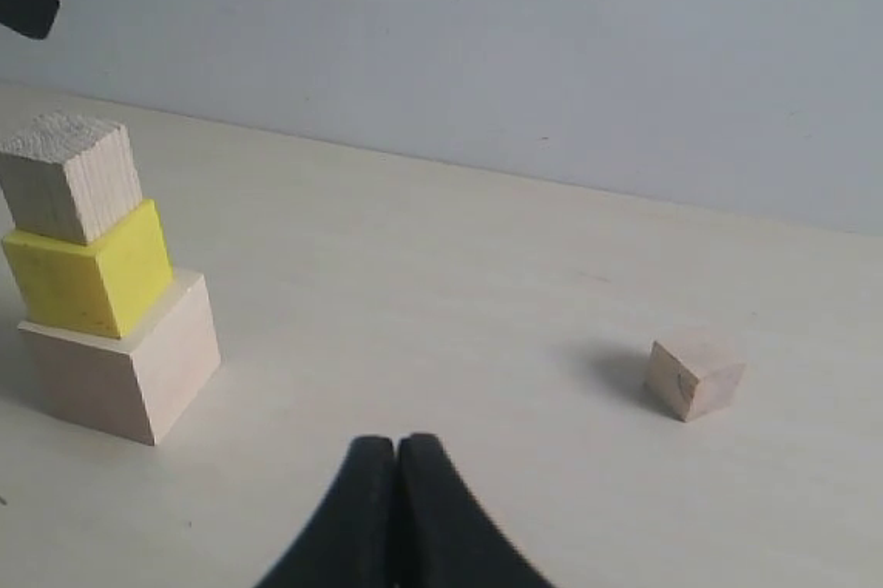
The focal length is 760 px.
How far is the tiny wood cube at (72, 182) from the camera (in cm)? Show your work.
Physical span ~ 7.2 cm
Edge pixels: (46, 115), (94, 239)
Apparent span = sqrt((94 - 46)**2 + (239 - 115)**2) = 133 px
Depth = focal length * physical span / apparent span = 760 * 7.2 / 133 = 41.1 cm
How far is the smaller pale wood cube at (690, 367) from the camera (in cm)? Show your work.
Physical span ~ 6.1 cm
Edge pixels: (661, 338), (727, 404)
Apparent span = sqrt((727 - 661)**2 + (404 - 338)**2) = 93 px
Depth = focal length * physical span / apparent span = 760 * 6.1 / 93 = 49.8 cm
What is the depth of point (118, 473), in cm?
46.5
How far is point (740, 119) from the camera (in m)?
0.636
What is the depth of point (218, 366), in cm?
53.7
